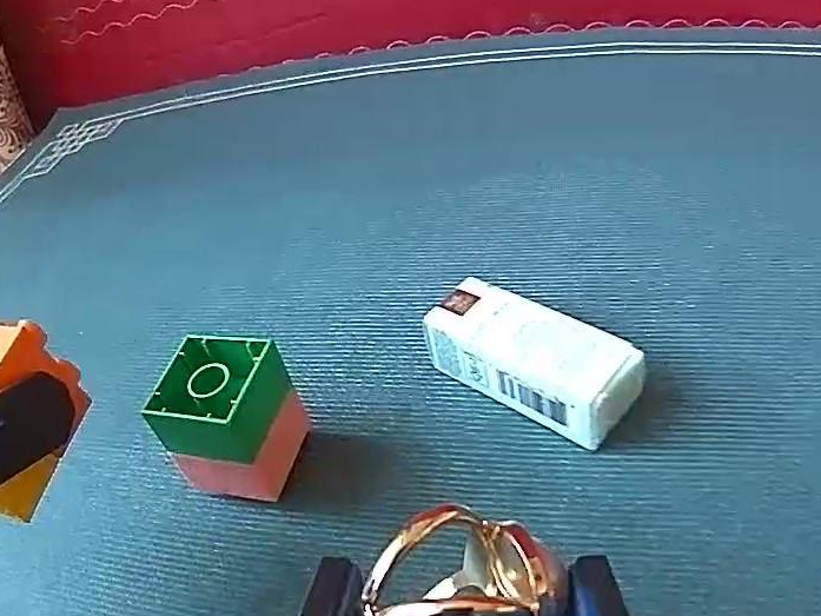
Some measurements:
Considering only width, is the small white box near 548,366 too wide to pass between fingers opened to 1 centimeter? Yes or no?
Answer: Yes
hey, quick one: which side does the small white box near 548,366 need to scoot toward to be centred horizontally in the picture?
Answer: left
